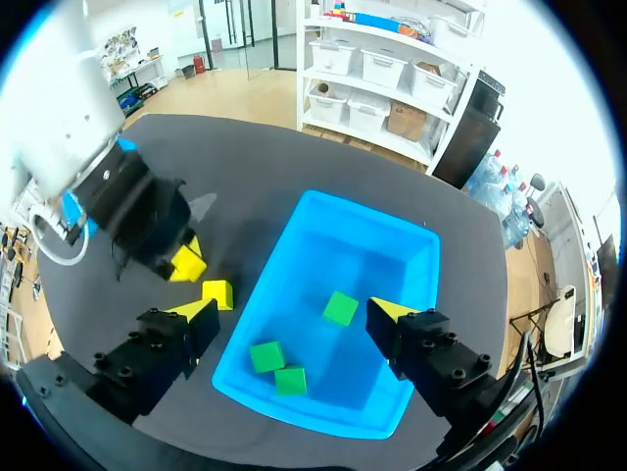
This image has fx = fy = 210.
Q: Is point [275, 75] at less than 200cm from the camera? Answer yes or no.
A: no
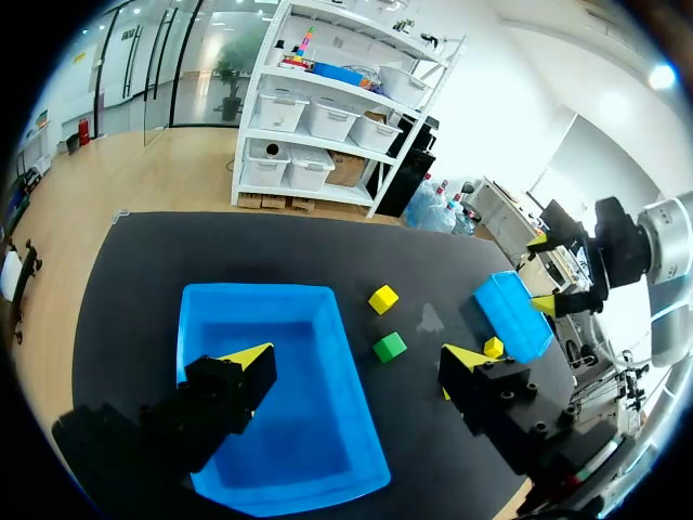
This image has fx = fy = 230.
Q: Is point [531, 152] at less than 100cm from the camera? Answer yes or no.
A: no
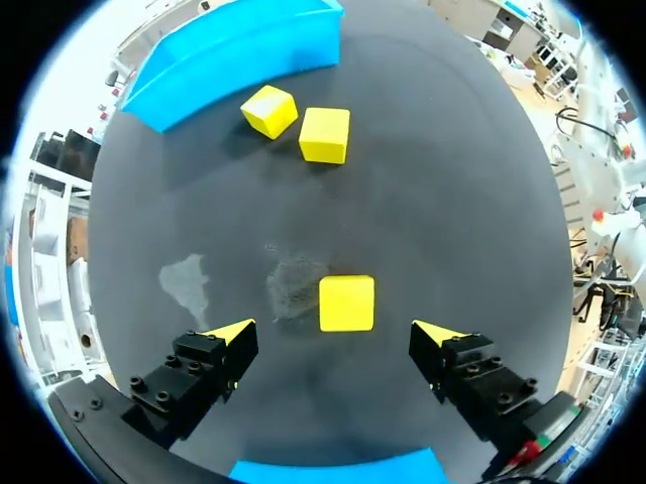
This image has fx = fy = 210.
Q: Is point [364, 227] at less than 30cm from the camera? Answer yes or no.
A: yes
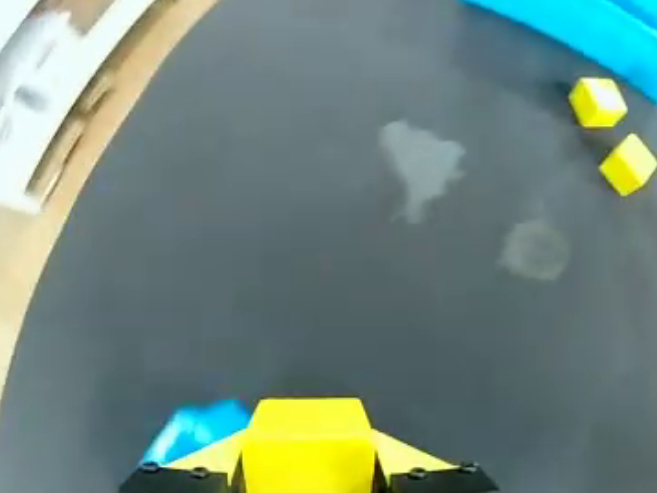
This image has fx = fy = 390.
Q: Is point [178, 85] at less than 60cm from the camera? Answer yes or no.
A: yes
